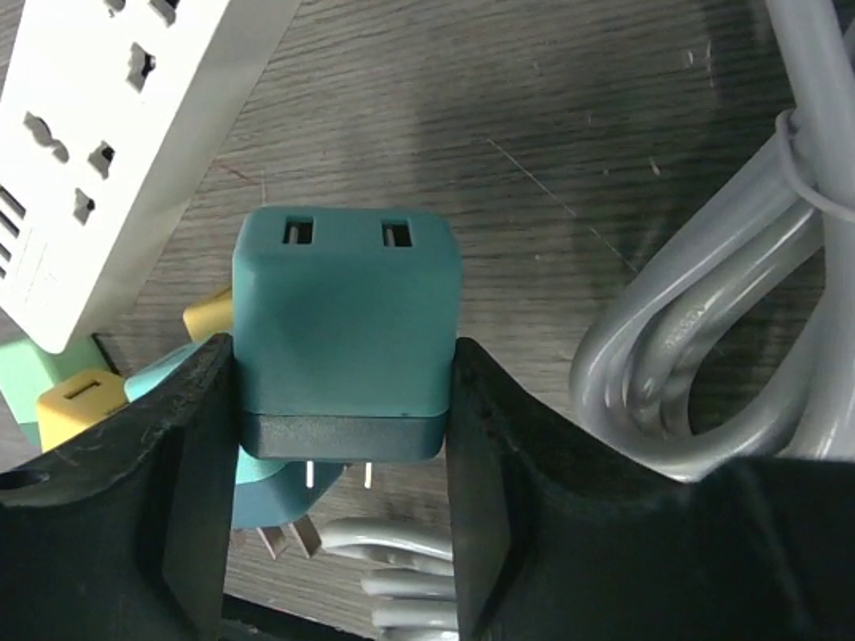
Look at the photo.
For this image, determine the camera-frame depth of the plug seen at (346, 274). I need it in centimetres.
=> 11.8
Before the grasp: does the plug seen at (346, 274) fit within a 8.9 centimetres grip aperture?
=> Yep
